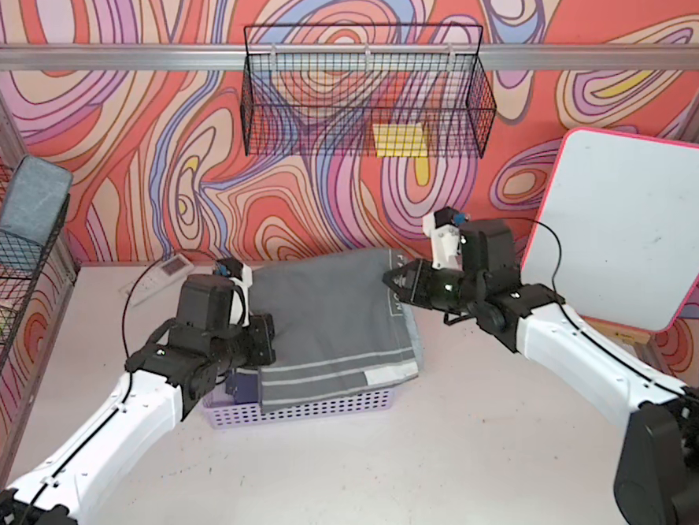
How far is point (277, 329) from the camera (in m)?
0.87
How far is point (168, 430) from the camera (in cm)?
59.0
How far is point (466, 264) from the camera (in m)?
0.74
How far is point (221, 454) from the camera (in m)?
0.95
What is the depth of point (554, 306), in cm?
65.7
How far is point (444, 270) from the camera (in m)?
0.81
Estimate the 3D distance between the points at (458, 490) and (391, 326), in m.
0.28
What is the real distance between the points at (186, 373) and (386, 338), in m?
0.40
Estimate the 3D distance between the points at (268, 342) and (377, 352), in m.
0.23
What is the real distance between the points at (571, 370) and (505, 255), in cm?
17.1
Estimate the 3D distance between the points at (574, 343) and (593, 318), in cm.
51.8
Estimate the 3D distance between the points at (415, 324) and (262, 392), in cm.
25.8
